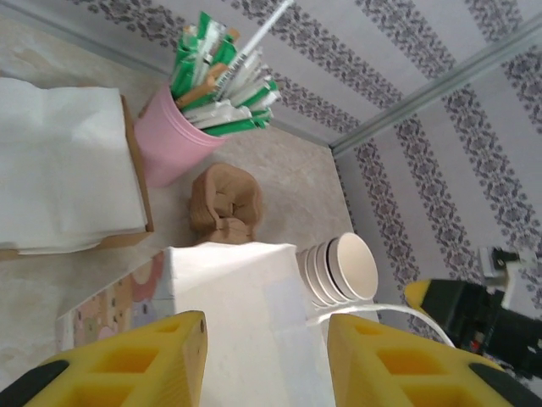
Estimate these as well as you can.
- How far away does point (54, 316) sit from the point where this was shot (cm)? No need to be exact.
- 36 cm.
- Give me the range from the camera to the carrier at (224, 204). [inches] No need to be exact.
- 21 in.
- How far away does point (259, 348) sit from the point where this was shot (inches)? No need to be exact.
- 11 in.
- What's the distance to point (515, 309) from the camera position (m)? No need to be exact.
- 0.68 m.
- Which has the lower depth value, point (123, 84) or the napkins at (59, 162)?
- The napkins at (59, 162).
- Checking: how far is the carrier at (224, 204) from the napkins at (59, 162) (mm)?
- 243 mm.
